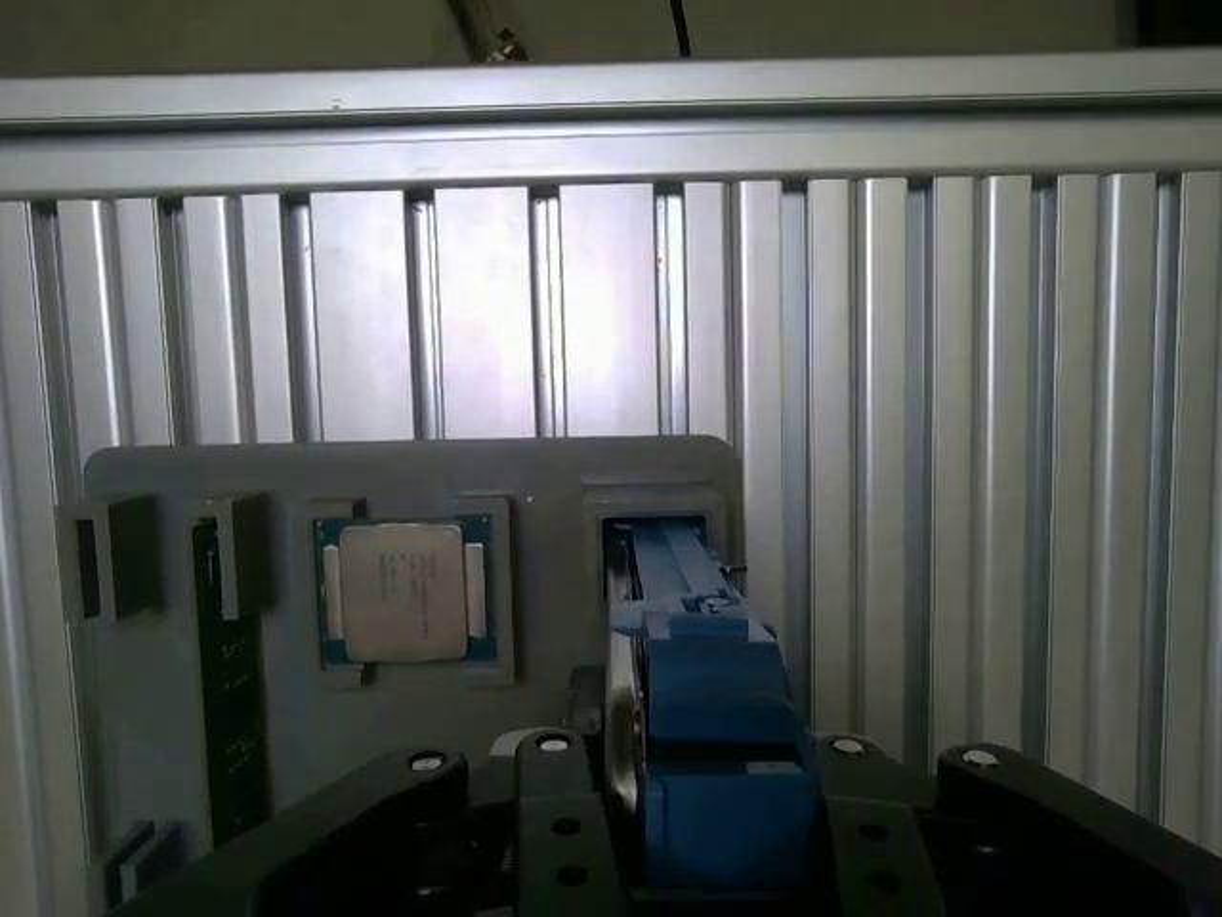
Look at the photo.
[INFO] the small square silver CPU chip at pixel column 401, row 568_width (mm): 37
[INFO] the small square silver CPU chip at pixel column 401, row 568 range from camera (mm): 224
